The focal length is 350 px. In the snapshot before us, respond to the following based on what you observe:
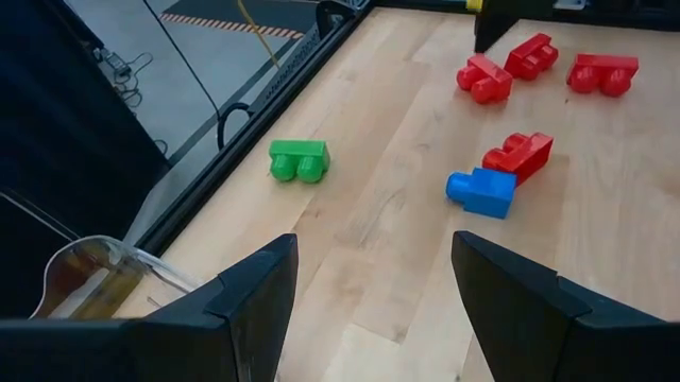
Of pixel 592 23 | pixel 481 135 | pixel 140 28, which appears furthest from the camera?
pixel 140 28

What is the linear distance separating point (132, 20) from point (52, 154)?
2.512m

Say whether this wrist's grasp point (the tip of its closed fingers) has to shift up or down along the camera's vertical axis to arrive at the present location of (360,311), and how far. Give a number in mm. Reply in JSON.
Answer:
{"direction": "down", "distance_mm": 81}

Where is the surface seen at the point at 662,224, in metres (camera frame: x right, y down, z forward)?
(0.285, 0.027, 0.304)

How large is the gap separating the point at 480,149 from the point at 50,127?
54.57 inches

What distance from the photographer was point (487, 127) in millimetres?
407

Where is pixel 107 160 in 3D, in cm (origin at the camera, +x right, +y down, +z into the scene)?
(-94.7, -13.7, 137.6)

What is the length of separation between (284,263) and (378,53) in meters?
0.512

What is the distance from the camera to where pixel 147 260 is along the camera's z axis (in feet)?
0.791

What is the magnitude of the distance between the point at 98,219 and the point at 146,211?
0.236 m

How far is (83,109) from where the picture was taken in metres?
1.264

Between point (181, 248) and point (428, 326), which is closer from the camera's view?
point (428, 326)

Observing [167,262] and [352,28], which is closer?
[167,262]

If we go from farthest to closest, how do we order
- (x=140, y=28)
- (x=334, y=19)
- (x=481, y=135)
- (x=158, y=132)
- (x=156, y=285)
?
(x=140, y=28), (x=158, y=132), (x=334, y=19), (x=481, y=135), (x=156, y=285)

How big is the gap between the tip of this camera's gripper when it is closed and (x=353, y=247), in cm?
22.7

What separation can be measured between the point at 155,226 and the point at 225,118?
1184mm

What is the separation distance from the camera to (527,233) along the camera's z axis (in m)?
0.316

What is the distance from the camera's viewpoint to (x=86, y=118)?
128.0cm

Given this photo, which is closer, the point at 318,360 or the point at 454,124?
the point at 318,360

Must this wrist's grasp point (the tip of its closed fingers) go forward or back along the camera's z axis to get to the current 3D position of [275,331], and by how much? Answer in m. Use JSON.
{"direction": "back", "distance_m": 0.025}

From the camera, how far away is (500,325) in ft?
0.261

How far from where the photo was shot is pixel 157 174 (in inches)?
64.73

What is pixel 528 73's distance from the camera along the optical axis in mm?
439

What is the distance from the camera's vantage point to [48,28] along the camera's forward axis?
1131mm

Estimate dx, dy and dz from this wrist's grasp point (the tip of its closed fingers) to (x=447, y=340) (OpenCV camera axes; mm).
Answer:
(73, 96, 161)

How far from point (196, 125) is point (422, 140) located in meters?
1.842

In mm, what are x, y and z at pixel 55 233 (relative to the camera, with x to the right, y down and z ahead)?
(-987, 135, 1171)
